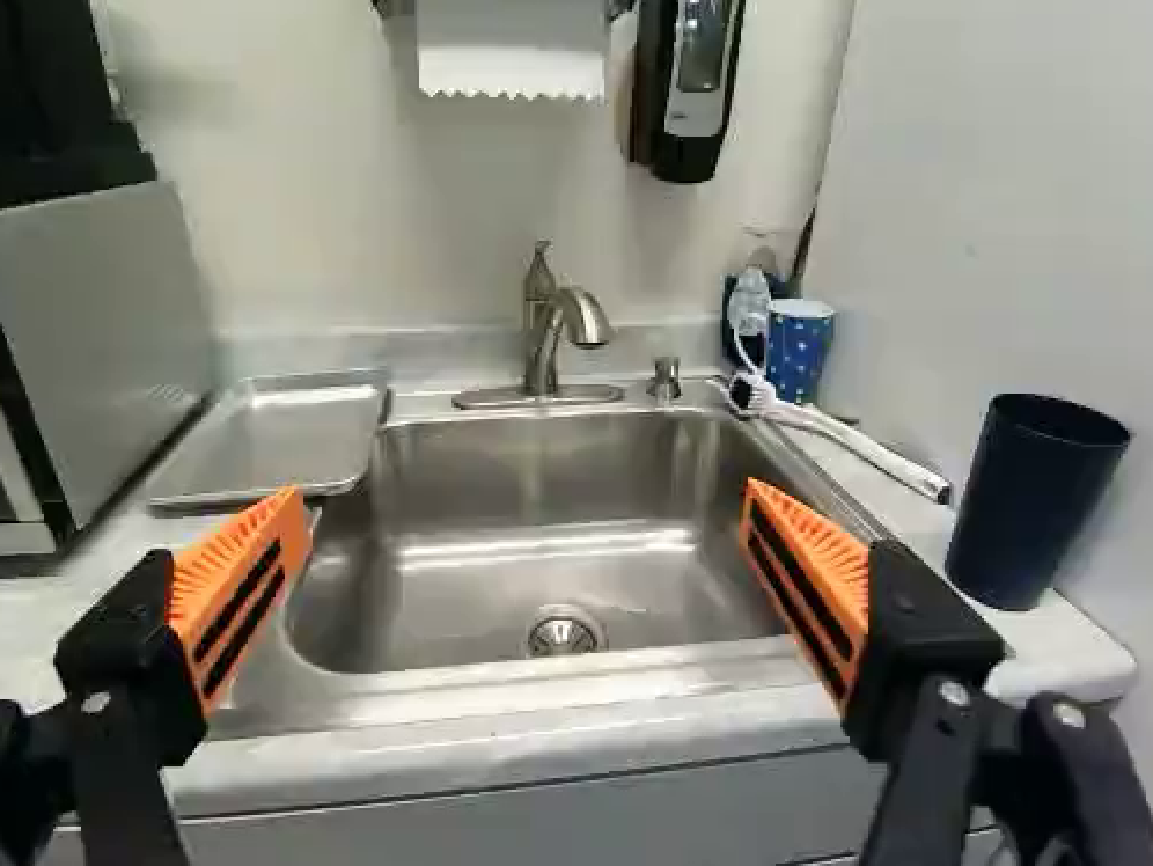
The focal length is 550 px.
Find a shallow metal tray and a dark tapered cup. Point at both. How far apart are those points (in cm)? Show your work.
Shallow metal tray: pixel (278, 438), depth ≈ 72.5 cm
Dark tapered cup: pixel (1036, 498), depth ≈ 41.6 cm
Offset in the image plane ≈ 71.1 cm
Depth offset = 72.5 − 41.6 = 30.9 cm
Distance = √(offset in the image plane² + depth offset²) = √(71.1² + 30.9²) = 77.5 cm
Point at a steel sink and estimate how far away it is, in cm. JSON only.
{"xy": [545, 508], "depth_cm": 83.0}
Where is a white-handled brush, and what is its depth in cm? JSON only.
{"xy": [867, 452], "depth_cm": 66.6}
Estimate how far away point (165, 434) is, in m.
0.681
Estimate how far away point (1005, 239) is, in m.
0.520
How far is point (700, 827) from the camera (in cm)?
42.1
